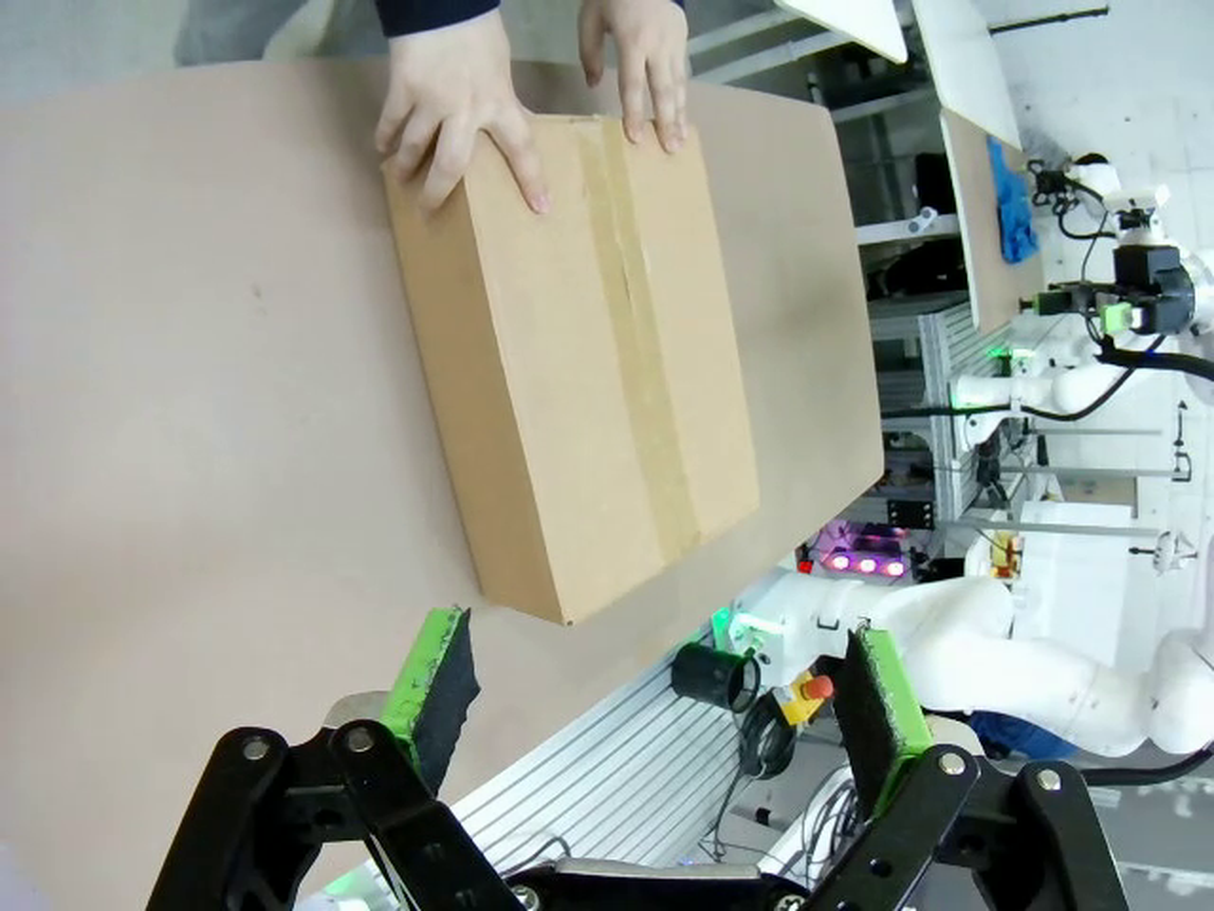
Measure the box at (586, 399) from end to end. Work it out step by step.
Actual size: about 34.7 cm
Opposite edges: (535, 122), (623, 592)
Size in pixels = sqrt((623 - 535)^2 + (592 - 122)^2) = 478 px
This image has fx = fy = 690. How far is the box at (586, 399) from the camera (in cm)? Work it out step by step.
Distance from the camera = focal length * actual size / size in pixels = 690 * 34.7 / 478 = 50.1 cm
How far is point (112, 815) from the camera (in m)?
0.34
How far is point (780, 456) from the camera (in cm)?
84.8
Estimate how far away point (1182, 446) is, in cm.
232.7
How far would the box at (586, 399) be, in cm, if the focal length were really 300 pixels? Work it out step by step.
Distance from the camera = focal length * actual size / size in pixels = 300 * 34.7 / 478 = 21.8 cm
